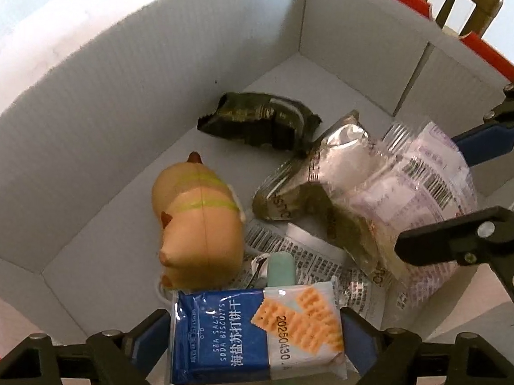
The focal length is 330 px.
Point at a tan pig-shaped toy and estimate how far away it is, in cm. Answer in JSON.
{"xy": [197, 232], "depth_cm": 15.2}
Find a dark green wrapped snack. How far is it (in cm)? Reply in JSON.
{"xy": [259, 119], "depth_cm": 19.1}
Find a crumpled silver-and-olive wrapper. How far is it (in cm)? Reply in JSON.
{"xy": [315, 188], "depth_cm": 17.9}
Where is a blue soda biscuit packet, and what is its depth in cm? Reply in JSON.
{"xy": [258, 341], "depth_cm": 13.1}
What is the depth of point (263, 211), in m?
0.20
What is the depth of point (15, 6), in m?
0.39
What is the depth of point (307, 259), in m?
0.18
